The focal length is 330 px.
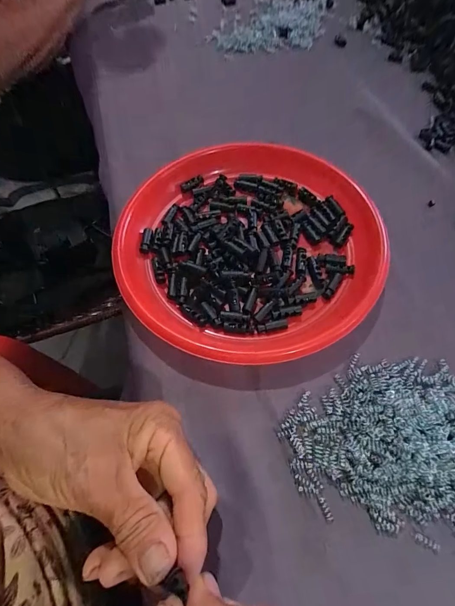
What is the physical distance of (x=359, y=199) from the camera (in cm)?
30.0

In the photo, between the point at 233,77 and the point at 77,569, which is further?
the point at 233,77

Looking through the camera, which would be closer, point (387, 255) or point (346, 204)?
point (387, 255)

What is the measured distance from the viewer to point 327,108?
0.64 m

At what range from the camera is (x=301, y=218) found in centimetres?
31.1

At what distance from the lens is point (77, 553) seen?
0.24 m

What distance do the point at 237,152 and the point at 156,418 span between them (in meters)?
0.27

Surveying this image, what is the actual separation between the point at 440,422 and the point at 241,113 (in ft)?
1.98

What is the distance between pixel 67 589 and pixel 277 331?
234 mm

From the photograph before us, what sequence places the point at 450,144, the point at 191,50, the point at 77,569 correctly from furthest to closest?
the point at 191,50, the point at 450,144, the point at 77,569

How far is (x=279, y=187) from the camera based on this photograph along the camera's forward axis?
0.33m

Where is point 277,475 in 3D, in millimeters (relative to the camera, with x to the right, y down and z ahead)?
(34, 118, 216)

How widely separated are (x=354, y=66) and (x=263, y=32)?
16.1 centimetres

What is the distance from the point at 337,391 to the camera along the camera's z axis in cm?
23.9

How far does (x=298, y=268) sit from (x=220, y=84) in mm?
415

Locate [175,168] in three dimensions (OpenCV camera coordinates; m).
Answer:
(-0.051, -0.131, 0.327)

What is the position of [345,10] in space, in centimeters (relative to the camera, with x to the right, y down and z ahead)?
(18.1, -44.4, 51.8)

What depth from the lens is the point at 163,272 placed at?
0.954 feet

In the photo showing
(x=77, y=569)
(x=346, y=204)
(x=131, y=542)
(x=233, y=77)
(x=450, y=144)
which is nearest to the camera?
(x=131, y=542)

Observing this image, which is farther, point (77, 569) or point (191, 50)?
point (191, 50)

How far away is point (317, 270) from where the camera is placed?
0.930 feet

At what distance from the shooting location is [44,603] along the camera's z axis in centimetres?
19.8

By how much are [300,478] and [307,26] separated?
592mm
